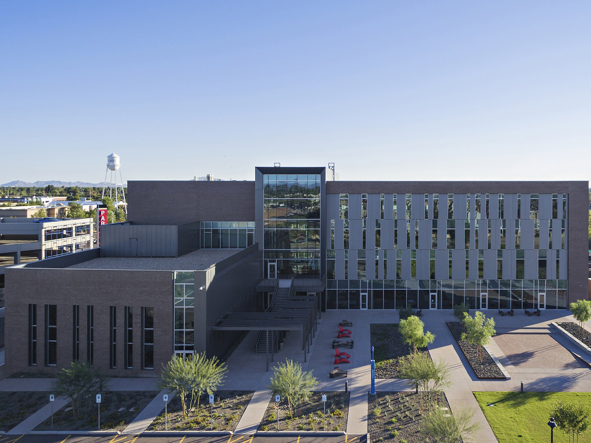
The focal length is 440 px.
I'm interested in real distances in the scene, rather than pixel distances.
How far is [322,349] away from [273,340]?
15.5 feet

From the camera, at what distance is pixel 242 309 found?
37.2 metres

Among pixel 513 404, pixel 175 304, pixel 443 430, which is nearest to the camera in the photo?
pixel 443 430

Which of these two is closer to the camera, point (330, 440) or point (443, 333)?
point (330, 440)

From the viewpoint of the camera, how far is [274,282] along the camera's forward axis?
4369 centimetres

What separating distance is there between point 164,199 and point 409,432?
3403 cm

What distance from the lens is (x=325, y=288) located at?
4553 centimetres

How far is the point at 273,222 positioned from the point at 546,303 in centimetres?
2875

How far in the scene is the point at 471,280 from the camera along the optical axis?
1764 inches

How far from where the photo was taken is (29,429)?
21.1 meters

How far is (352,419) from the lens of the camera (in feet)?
71.9

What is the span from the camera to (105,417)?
22234mm

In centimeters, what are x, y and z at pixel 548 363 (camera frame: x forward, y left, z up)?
(2981, -1702, -958)

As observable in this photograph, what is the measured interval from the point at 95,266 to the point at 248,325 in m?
13.2

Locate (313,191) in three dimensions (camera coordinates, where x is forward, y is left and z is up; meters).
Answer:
(44.78, -1.81, 3.00)

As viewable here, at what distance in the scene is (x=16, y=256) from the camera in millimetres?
55688

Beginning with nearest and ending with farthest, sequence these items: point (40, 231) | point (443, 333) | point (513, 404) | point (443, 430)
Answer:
point (443, 430) < point (513, 404) < point (443, 333) < point (40, 231)

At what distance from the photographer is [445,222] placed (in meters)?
44.7

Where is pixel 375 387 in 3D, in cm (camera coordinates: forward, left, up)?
(2553, -459, -958)

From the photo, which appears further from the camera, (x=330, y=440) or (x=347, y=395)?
(x=347, y=395)

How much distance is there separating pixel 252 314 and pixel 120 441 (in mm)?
13946

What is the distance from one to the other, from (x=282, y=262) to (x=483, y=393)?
2460 cm

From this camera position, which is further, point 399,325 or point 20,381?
point 399,325
